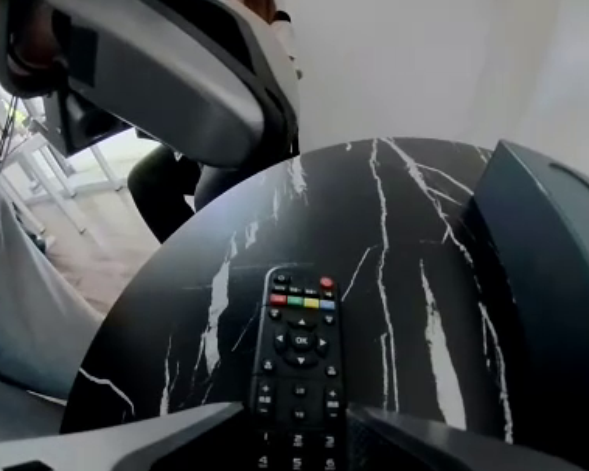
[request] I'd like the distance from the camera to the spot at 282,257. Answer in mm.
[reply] 181
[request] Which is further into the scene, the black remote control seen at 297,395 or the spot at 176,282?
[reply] spot at 176,282
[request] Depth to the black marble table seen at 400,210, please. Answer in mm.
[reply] 213
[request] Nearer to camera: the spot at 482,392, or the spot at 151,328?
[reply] spot at 482,392
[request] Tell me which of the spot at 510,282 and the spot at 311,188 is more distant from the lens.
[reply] spot at 311,188
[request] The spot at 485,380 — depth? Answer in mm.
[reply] 100
